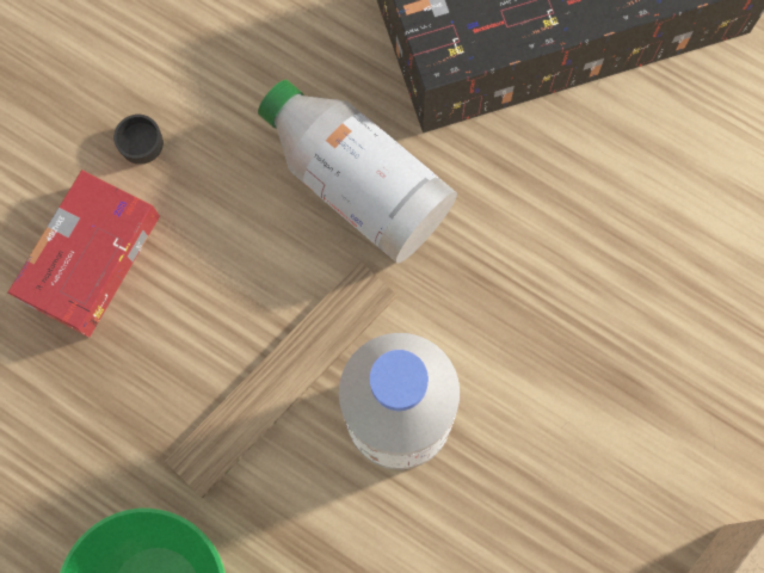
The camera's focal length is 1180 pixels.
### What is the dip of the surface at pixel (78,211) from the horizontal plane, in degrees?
0

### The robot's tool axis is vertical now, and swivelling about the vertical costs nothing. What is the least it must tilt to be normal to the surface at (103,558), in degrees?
53

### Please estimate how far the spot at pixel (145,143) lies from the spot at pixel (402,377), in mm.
294

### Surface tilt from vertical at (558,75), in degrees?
0

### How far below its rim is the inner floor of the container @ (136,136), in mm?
11

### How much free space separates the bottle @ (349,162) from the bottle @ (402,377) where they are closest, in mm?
62

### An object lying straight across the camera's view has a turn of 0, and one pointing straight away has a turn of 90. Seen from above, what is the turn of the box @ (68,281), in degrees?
63

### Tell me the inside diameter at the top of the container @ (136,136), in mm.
27

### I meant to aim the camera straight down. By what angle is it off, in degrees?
14

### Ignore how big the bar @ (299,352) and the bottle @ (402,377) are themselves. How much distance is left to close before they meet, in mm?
22

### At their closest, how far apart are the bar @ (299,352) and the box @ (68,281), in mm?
94

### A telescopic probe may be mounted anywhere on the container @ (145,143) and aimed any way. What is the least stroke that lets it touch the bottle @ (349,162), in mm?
68

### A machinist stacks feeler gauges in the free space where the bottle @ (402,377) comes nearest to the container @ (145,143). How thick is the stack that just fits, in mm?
206

